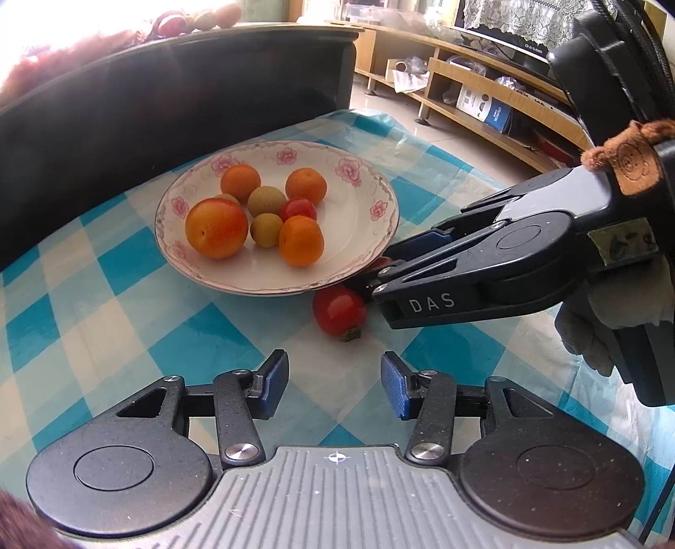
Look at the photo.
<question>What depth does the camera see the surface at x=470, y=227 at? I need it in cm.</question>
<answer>Somewhere near 17.0 cm.</answer>
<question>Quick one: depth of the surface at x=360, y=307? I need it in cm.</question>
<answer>The surface at x=360, y=307 sits about 17.6 cm away.</answer>
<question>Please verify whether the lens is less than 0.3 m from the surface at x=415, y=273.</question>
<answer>yes</answer>
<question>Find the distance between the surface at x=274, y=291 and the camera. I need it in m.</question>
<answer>Roughly 0.160 m.</answer>
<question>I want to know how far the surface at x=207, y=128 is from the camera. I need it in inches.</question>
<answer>That's 11.1 in.</answer>
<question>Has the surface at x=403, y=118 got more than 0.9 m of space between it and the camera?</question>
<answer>yes</answer>
